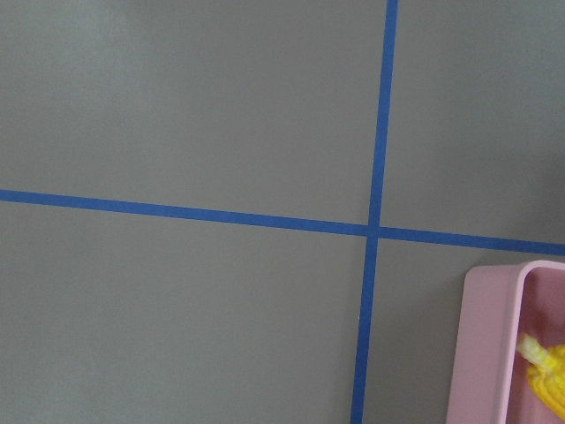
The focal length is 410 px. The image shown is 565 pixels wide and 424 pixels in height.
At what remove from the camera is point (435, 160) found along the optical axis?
0.36m

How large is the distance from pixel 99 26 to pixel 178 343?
298 mm

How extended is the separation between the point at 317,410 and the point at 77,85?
0.36 metres

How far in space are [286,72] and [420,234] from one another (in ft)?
0.61

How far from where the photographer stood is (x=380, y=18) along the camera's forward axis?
37.0 cm

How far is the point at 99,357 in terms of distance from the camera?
0.36m

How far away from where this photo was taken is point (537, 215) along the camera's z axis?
35.5cm

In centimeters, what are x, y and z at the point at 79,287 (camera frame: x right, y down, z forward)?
(-18.0, 6.5, 36.4)

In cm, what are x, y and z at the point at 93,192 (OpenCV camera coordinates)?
(-17.0, -2.0, 36.9)

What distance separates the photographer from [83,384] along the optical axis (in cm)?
35.8

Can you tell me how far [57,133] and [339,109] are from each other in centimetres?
25.6

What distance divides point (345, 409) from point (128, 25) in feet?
1.29

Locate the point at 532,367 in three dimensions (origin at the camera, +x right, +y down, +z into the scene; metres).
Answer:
(0.201, 0.123, 0.329)

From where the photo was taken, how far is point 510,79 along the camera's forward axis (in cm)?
36.3

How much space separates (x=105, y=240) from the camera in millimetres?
366

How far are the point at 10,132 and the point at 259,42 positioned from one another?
24.2 centimetres

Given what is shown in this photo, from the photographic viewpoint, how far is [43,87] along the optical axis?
1.234 ft

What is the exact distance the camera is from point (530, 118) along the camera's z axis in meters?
0.36
